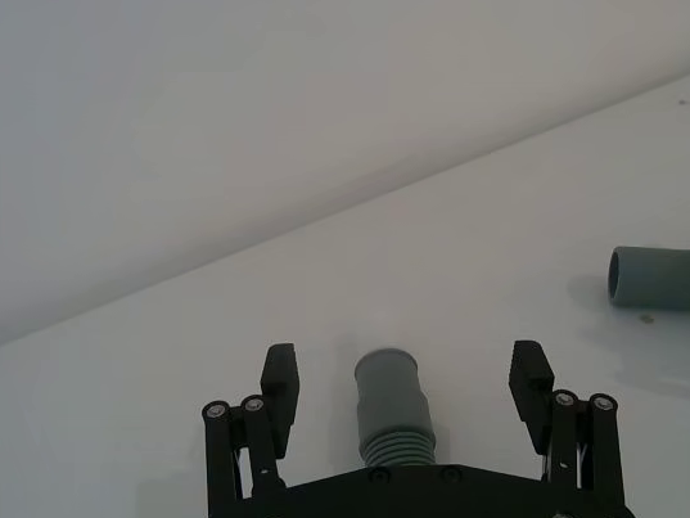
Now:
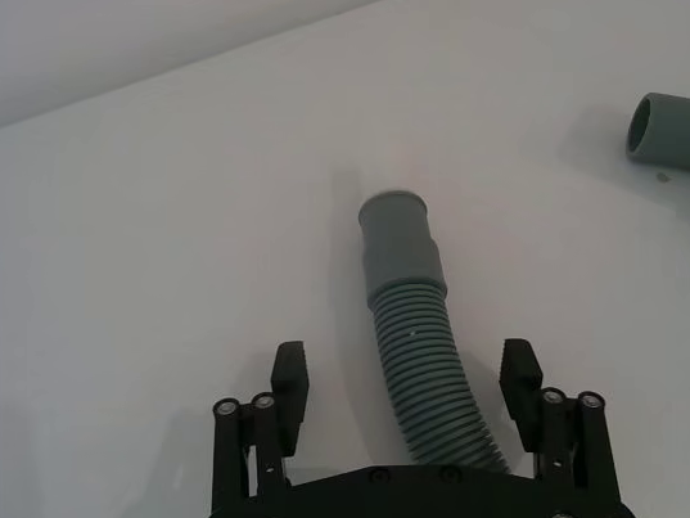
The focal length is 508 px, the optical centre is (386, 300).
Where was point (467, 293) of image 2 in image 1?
[461, 440]
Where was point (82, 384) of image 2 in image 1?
out of view
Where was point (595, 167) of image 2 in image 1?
[581, 315]
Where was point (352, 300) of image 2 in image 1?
[351, 453]
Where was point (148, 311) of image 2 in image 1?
[164, 473]
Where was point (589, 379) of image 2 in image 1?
out of view
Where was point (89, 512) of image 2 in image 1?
out of view
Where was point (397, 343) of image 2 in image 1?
hidden
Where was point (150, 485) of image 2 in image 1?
out of view
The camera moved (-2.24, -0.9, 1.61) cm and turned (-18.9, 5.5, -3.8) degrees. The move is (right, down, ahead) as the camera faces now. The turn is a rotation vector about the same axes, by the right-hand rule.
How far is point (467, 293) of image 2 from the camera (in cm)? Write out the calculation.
Match in image 1: (461, 440)
Lens distortion: small
With the camera's turn undone = (461, 440) rotated by (18.9, -5.5, 3.8) degrees = (406, 271)
Parallax in x = 406 - 467 = -61 px
Pixels from centre = 406 - 386 = 20 px
Depth = (focal length * move right - pixels from centre * move ahead) / parallax = (508 * (-2.24) - 20 * 1.61) / (-61) = (-1137.92 - 32.2) / (-61) = -1170.12 / (-61) = 19.2 cm
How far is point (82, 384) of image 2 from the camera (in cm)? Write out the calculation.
Match in image 1: out of view, so can't triangulate
Estimated depth: about 16.7 cm
